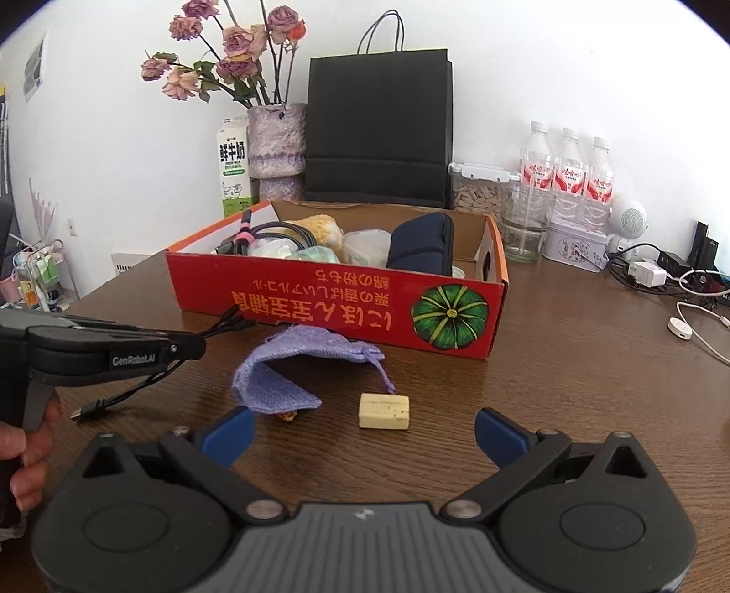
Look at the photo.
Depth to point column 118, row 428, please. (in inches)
Around 7.7in
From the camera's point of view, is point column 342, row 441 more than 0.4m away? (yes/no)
No
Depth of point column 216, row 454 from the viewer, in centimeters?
Around 9.2cm
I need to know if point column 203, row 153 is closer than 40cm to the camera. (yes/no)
No
